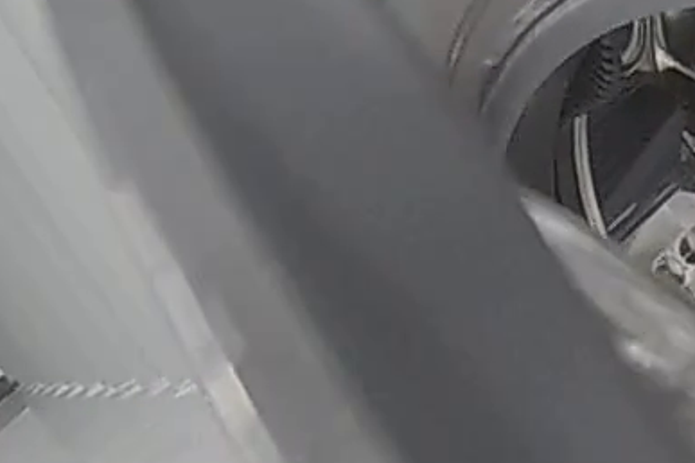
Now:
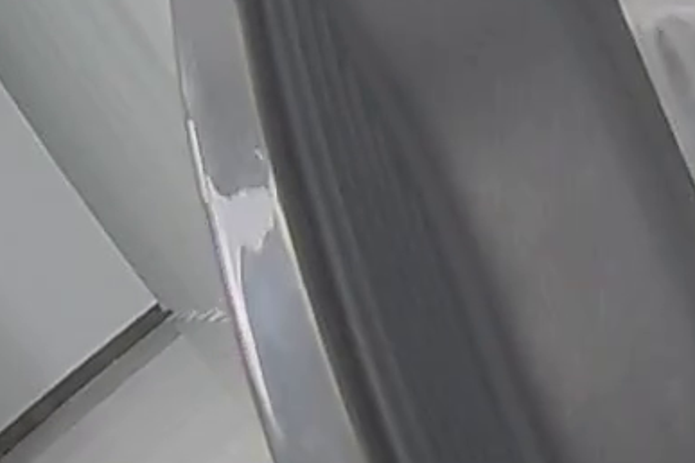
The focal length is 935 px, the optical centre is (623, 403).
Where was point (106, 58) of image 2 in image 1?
out of view
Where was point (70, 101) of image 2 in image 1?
out of view
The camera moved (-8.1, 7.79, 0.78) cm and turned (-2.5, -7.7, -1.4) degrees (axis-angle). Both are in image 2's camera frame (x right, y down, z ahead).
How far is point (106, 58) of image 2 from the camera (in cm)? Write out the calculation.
Same point in image 1: out of view, so can't triangulate
Depth ≈ 227.2 cm
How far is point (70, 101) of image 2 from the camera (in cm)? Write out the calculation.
Same point in image 1: out of view, so can't triangulate
Depth ≈ 267.5 cm
